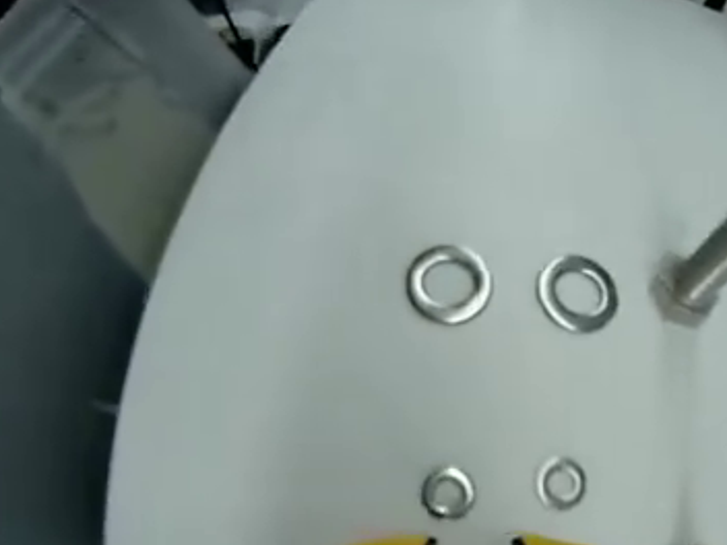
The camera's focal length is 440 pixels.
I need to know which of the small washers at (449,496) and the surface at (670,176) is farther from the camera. It's the surface at (670,176).
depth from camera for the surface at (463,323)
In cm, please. Close to 16.9 centimetres.
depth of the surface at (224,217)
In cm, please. Roughly 21.6 centimetres from the viewpoint.
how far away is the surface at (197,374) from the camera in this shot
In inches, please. Depth: 7.0 inches.
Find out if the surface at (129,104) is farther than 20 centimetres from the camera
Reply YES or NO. YES
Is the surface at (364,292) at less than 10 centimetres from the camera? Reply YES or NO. NO
